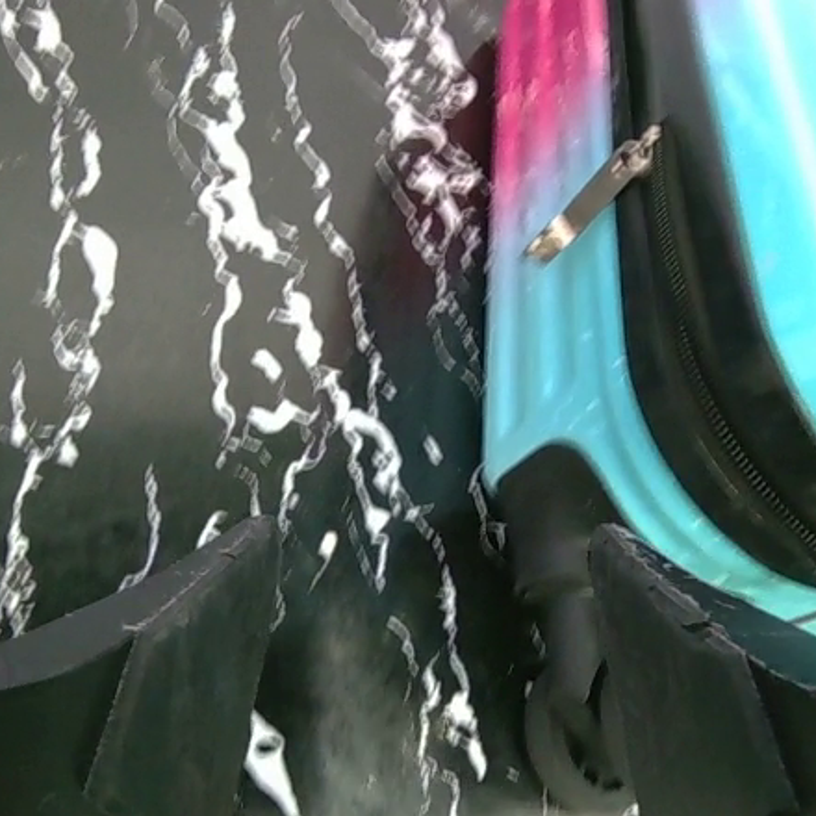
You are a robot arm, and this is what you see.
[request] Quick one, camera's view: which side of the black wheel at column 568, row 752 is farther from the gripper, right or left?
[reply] right
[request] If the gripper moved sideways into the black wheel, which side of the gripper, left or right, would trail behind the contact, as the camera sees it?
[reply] left
